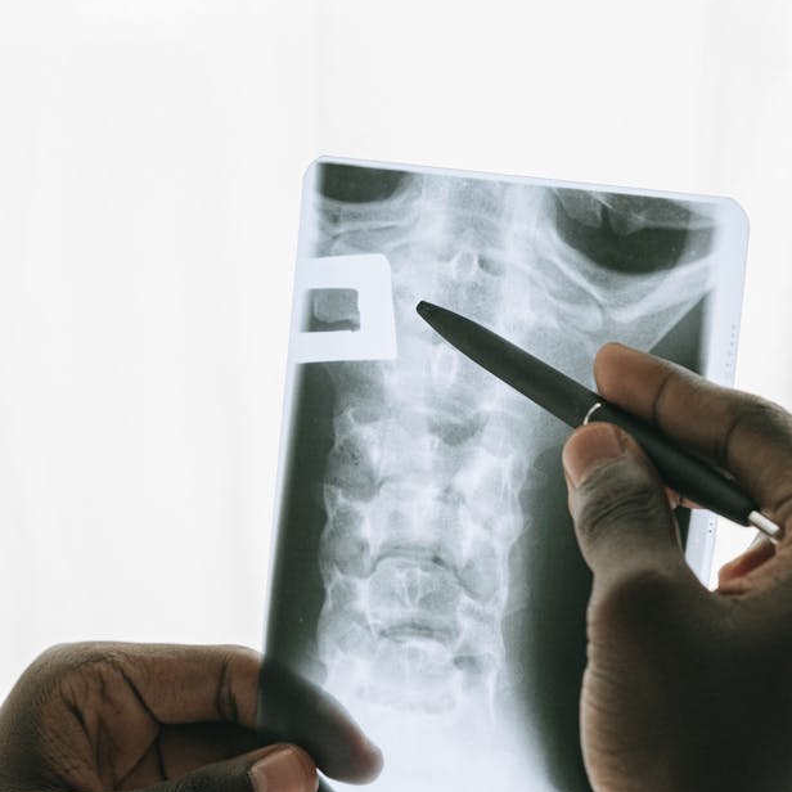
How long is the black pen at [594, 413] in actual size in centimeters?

14.0 cm.

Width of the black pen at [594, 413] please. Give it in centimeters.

1.2 cm.

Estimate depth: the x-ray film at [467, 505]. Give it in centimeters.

70.8 cm.

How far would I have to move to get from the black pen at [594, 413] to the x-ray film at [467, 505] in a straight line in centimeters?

9.9 cm.

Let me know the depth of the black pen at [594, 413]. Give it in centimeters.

62.1 cm.

